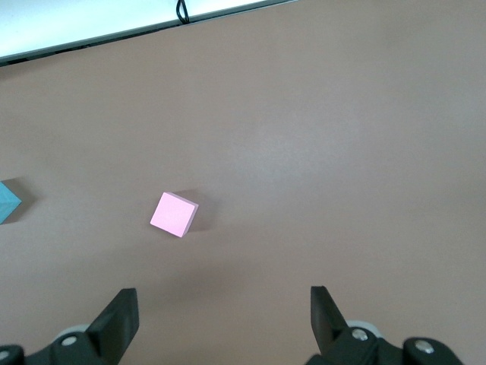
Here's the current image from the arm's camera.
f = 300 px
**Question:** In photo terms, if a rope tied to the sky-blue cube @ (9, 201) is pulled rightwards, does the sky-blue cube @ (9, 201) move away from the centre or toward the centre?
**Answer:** toward the centre

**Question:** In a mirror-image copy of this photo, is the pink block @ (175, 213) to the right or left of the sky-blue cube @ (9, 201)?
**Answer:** left

